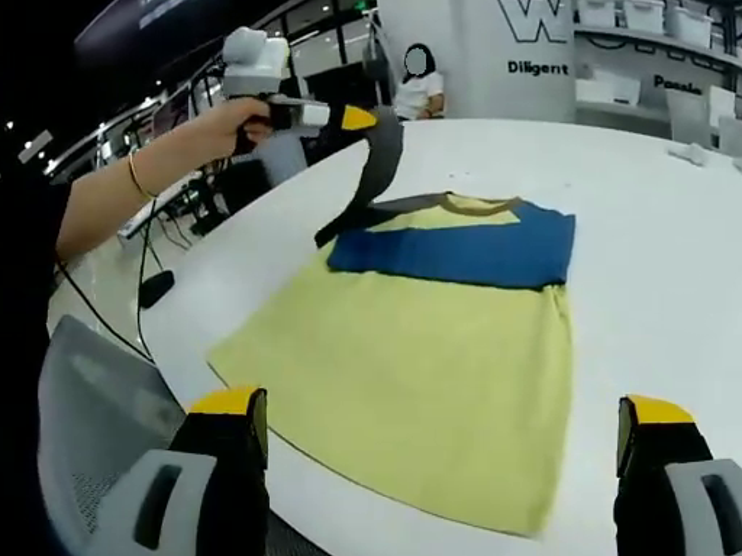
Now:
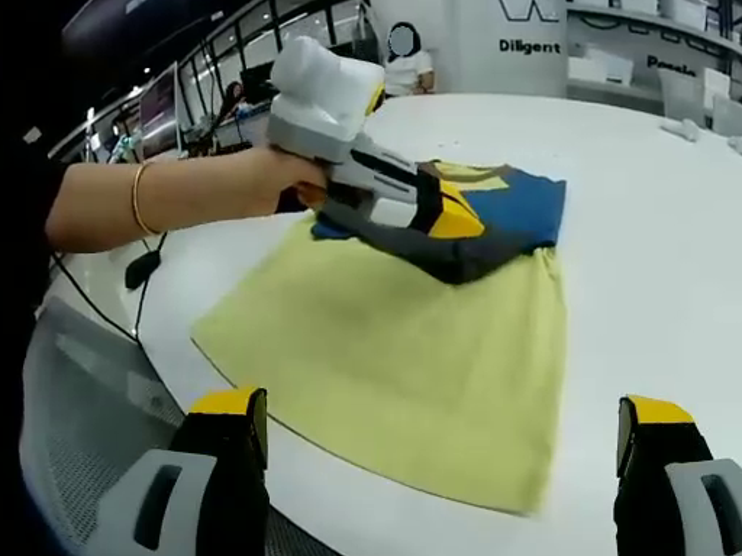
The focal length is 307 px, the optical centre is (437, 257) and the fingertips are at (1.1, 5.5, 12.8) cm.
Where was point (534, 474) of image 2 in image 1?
[540, 500]
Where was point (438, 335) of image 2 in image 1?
[448, 366]
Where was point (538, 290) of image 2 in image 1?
[547, 328]
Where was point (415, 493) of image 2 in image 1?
[425, 515]
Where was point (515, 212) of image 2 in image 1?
[525, 247]
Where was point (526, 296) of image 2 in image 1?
[536, 332]
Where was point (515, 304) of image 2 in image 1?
[524, 340]
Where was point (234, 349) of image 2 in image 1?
[247, 372]
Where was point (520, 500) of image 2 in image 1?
[527, 523]
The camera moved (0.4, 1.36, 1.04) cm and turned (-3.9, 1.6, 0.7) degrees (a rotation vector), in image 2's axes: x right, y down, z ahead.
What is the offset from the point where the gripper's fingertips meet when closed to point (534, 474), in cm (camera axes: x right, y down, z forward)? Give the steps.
Match in image 1: (540, 500)
Lens distortion: too large to triangulate
Estimated depth ≈ 14.6 cm
Right of the camera ≈ 5.9 cm
Down from the camera ≈ 13.3 cm
From the fingertips = (right, down, depth) - fingertips = (5.9, 13.3, 14.6) - (1.1, 5.5, 12.8) = (4.8, 7.8, 1.8) cm
Between the fingers? no
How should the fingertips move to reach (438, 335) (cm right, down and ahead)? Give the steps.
Match in image 1: (448, 366)
Lens distortion: too large to triangulate
Estimated depth ≈ 24.0 cm
Right of the camera = (x - centre x) · depth / focal length = (438 - 437) · 24.0 / 307 = 0.1 cm
Down from the camera = (y - centre y) · depth / focal length = (335 - 257) · 24.0 / 307 = 6.1 cm
From the fingertips = (right, down, depth) - fingertips = (0.1, 6.1, 24.0) - (1.1, 5.5, 12.8) = (-1.0, 0.6, 11.2) cm
Between the fingers? no
